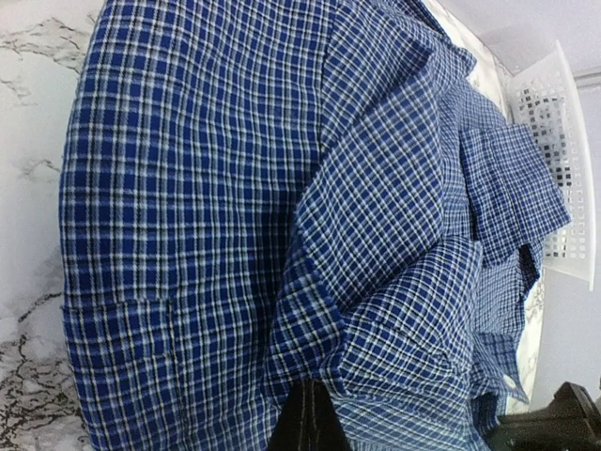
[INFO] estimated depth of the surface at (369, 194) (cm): 14
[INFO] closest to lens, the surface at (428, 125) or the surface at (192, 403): surface at (192, 403)
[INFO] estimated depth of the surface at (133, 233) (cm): 9
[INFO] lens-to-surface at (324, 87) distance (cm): 14
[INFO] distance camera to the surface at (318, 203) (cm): 13
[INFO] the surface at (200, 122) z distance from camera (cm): 10
